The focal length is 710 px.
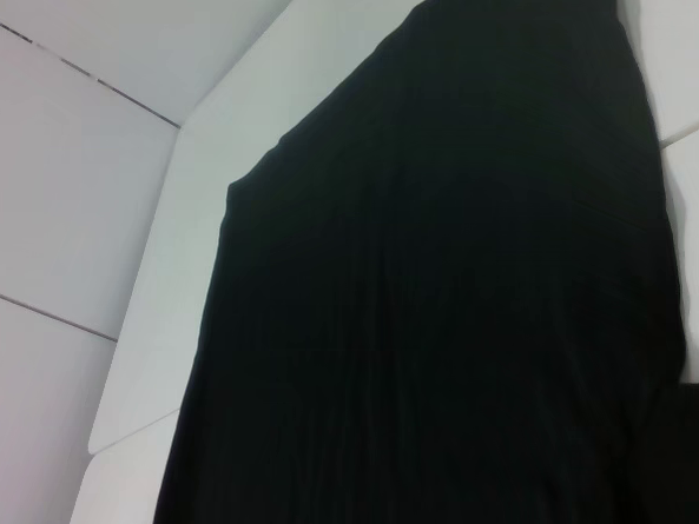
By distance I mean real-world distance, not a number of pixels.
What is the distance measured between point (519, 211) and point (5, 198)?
851mm

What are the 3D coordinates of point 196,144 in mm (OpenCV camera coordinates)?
(-246, -189, 1147)

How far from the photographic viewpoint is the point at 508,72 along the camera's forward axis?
1.685ft

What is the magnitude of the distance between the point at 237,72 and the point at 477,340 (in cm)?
82.8

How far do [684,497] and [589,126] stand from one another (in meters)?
0.221

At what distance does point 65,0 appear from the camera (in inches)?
42.35

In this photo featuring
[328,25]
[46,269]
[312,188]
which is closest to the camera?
[312,188]

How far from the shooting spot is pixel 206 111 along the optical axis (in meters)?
1.178

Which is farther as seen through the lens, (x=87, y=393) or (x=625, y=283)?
(x=87, y=393)

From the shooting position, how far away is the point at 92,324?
105.9 centimetres

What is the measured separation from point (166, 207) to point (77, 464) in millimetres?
397

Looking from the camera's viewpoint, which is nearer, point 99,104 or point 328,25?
point 328,25

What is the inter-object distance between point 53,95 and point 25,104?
4.9cm

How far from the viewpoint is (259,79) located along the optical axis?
1018 millimetres

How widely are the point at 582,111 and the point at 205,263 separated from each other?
0.550 m

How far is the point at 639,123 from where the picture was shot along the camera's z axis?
39.2 cm

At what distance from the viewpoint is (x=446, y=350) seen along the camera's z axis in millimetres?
436

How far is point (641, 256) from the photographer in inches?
13.81

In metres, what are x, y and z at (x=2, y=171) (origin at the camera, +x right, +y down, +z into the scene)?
(-0.504, -0.132, 1.050)

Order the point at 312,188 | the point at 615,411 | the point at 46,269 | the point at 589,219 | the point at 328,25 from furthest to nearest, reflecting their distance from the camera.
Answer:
the point at 46,269 → the point at 328,25 → the point at 312,188 → the point at 589,219 → the point at 615,411

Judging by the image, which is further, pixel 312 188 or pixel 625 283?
pixel 312 188

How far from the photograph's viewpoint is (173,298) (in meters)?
0.912

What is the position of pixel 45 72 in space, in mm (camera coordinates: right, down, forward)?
(-482, -301, 1144)
